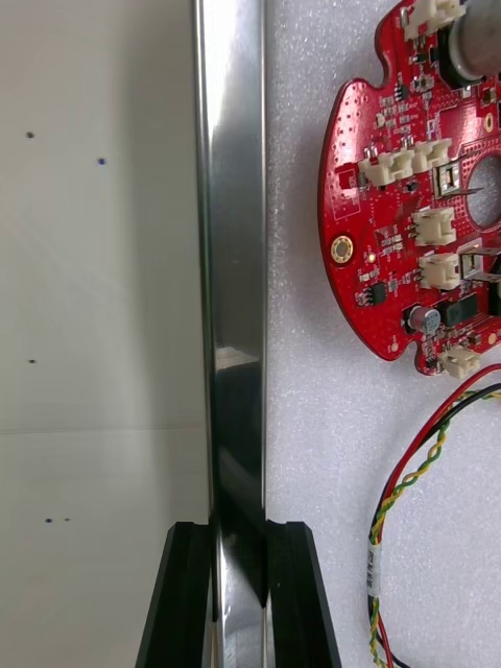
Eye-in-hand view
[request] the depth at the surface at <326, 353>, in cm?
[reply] About 14.9 centimeters
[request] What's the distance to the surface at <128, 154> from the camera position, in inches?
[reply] About 4.6 inches
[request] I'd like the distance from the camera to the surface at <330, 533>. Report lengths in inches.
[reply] About 6.8 inches
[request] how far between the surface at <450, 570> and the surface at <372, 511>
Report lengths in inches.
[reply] About 2.5 inches
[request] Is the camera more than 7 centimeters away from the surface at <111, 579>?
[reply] Yes
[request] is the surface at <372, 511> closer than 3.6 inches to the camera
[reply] No
